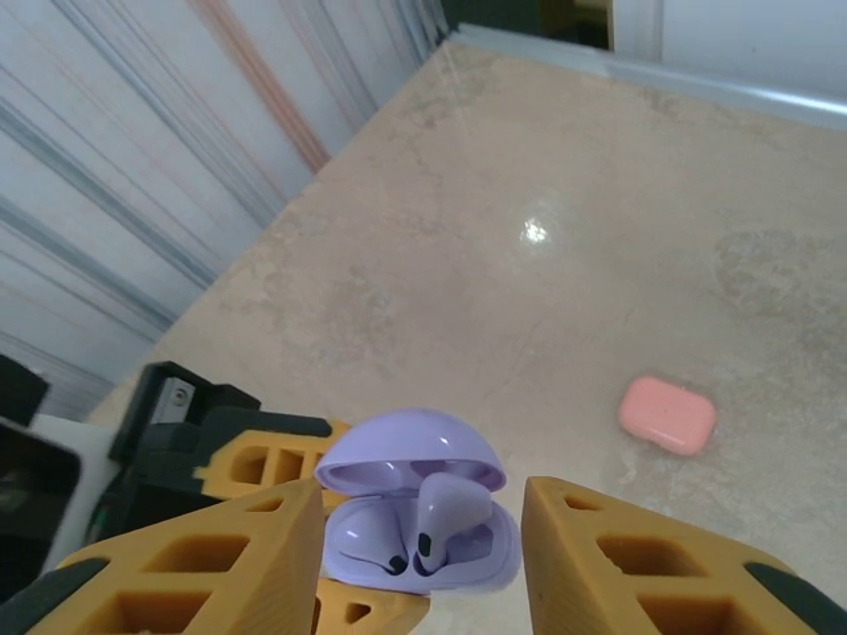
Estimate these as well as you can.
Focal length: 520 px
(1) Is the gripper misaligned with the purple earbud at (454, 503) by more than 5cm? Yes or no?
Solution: No
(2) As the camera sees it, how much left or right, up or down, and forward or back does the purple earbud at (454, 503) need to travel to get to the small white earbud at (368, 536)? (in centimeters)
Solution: 2.0cm to the left / 0.9cm down / 0.5cm forward
